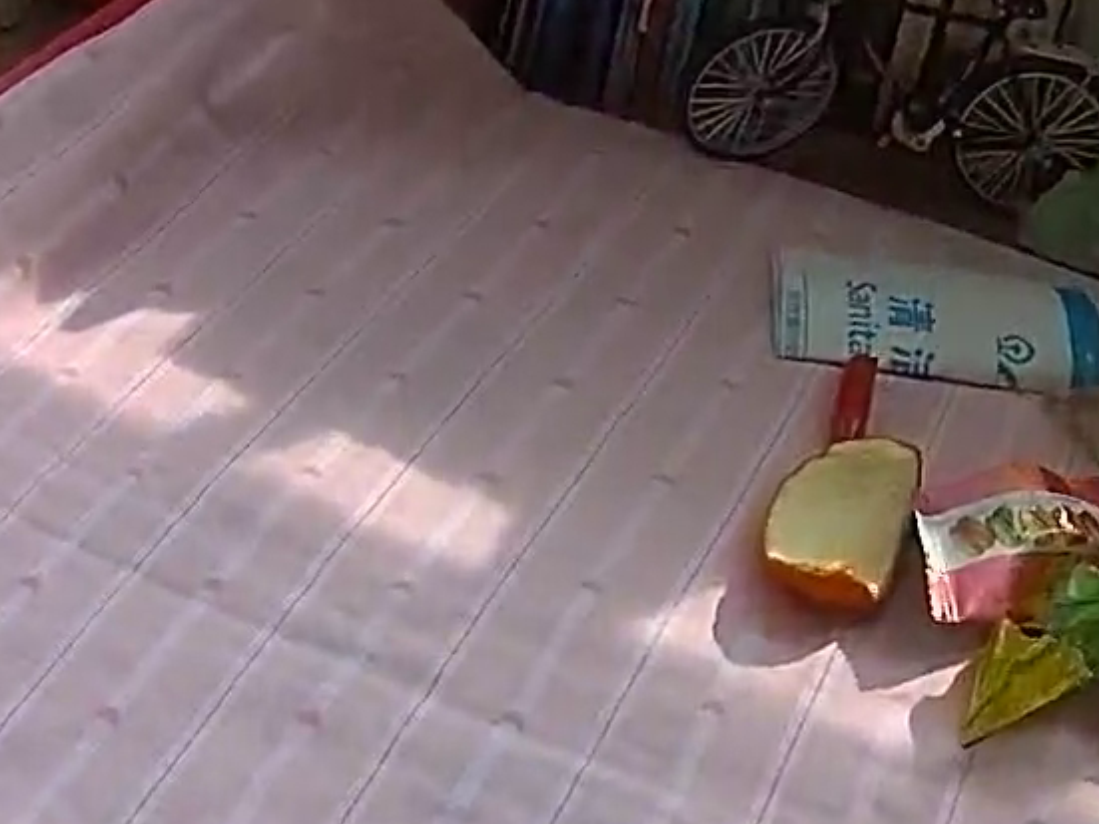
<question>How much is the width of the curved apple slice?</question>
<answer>0.039 metres</answer>
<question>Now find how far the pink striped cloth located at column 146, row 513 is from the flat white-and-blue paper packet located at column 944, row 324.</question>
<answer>0.269 metres</answer>
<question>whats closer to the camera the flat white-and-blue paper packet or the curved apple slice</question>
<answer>the curved apple slice</answer>
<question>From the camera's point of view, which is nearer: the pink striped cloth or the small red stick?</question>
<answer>the pink striped cloth</answer>
